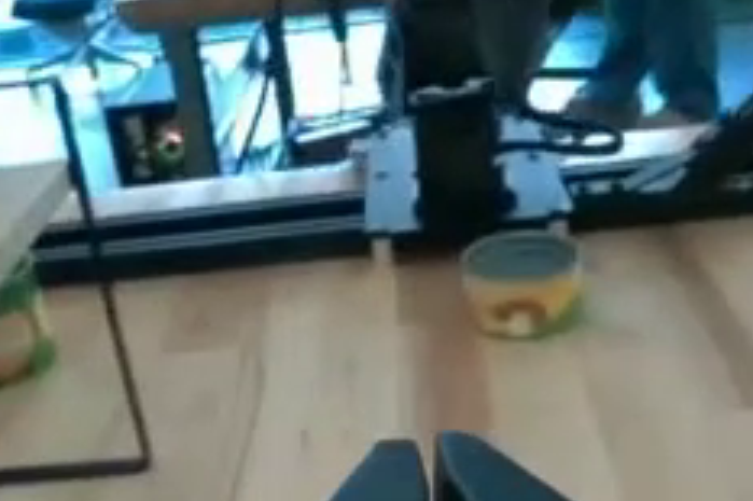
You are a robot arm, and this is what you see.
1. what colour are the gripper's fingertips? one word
black
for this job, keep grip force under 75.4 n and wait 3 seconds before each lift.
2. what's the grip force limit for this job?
75.4 n
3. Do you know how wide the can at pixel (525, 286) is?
0.061 m
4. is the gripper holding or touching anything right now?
no, nothing
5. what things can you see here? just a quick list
small tub, gripper tips, wooden surface, black metal rail, black wire frame, person's legs
